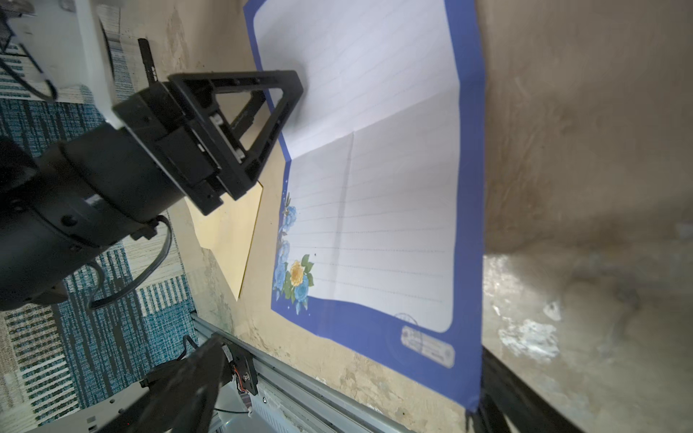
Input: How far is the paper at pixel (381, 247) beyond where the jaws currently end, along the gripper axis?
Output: 7.7 centimetres
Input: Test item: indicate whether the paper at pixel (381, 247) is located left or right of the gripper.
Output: Right
